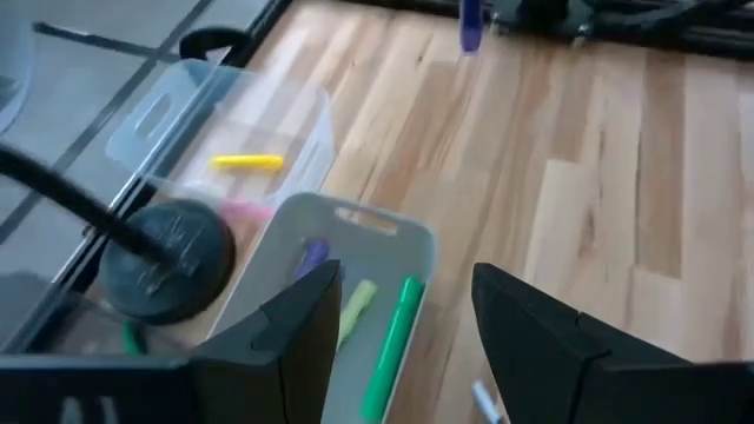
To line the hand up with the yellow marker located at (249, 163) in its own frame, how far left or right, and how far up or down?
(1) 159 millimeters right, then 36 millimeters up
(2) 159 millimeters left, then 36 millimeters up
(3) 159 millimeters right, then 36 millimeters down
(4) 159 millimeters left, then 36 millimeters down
(4) 159 millimeters left, then 36 millimeters down
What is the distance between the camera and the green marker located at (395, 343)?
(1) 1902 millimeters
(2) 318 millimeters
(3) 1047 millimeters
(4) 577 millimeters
(2) 318 millimeters
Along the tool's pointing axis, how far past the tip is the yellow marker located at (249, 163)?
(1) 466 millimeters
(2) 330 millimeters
(2) 330 millimeters
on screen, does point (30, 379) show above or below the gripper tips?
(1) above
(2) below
(2) below
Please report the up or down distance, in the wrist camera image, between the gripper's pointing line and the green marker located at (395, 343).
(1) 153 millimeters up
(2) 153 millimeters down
(2) 153 millimeters down
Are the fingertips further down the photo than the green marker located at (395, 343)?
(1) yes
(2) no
(2) no
